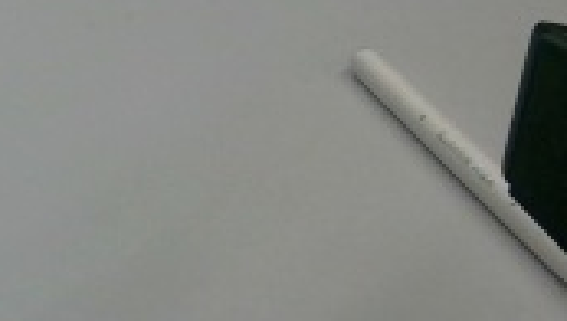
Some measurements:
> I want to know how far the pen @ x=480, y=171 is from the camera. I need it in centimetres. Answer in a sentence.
The pen @ x=480, y=171 sits 25.6 centimetres from the camera.
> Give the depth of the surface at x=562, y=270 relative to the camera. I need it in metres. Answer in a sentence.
Measured from the camera, the surface at x=562, y=270 is 0.234 metres away.
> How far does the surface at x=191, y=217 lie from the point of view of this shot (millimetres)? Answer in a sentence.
The z-distance from the camera to the surface at x=191, y=217 is 249 millimetres.
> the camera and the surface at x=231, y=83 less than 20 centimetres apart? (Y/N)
N
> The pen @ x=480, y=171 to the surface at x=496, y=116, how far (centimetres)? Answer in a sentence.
In the real scene, the pen @ x=480, y=171 and the surface at x=496, y=116 are separated by 4.8 centimetres, point to point.
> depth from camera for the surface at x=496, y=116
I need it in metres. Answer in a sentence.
The surface at x=496, y=116 has a depth from the camera of 0.296 metres.
